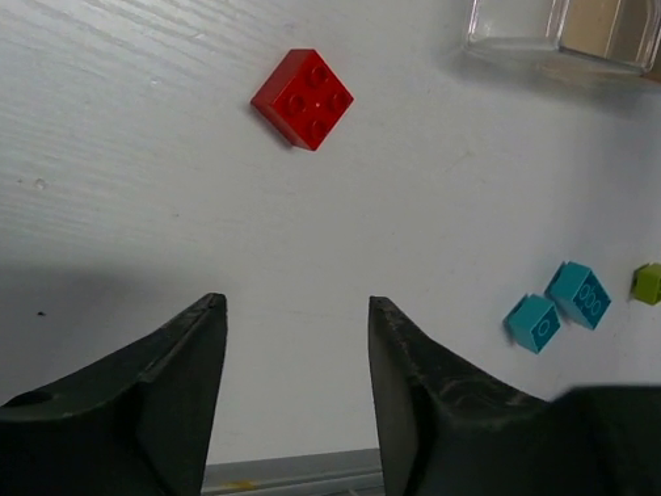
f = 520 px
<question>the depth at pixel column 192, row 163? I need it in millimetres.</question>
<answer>approx. 222 millimetres</answer>
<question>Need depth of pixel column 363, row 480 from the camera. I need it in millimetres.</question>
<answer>approx. 367 millimetres</answer>
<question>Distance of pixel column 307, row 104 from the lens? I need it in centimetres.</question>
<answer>approx. 22.1 centimetres</answer>
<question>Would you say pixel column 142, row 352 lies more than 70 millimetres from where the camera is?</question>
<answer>yes</answer>
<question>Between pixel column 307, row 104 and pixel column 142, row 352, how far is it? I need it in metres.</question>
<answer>approx. 0.151 metres</answer>
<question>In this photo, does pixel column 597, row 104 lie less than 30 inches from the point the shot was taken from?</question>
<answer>yes</answer>
